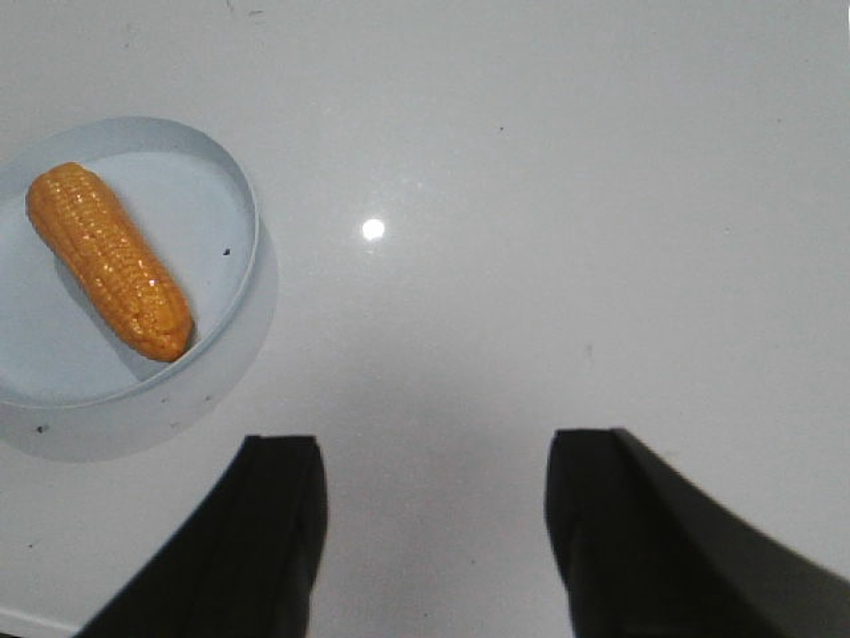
The true length of the corn at [75, 212], not its pixel size, is 13 cm.
The corn at [75, 212] is roughly 4 cm across.
The corn at [75, 212] has a depth from the camera of 35 cm.
